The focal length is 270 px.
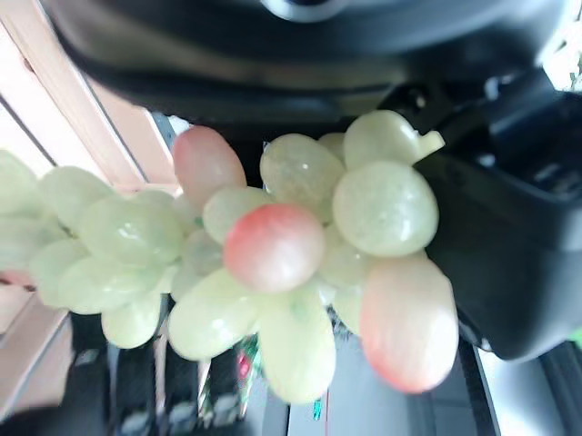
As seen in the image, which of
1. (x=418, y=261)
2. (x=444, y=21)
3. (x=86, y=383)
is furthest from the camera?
(x=86, y=383)

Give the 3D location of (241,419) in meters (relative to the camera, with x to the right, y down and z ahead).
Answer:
(-0.033, 0.101, 0.144)

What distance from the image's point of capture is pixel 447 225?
0.072m

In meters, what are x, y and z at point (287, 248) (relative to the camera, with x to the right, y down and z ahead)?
(-0.004, 0.005, 0.067)

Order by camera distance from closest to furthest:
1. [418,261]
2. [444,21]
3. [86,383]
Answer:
[444,21] < [418,261] < [86,383]

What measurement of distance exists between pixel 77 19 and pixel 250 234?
5.1cm

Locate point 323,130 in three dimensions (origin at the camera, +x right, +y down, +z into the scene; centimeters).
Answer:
(0.5, -2.7, 7.7)

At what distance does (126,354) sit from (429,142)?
13.1cm

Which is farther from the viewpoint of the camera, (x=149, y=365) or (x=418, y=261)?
(x=149, y=365)

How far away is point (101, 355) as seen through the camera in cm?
10.3

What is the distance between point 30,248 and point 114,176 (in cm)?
47.4

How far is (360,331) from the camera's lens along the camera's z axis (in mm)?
69

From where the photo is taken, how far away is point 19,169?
0.091 metres

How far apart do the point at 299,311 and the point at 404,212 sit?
0.132ft

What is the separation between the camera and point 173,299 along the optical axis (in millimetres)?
94

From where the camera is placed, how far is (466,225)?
6.8 cm

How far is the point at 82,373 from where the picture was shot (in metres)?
0.101

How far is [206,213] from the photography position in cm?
8.0

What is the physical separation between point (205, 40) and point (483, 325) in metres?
0.093

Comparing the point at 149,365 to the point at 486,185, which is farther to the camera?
the point at 149,365

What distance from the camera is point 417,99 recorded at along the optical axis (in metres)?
0.064

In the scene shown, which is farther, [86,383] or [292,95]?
[86,383]

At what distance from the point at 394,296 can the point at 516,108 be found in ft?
0.158
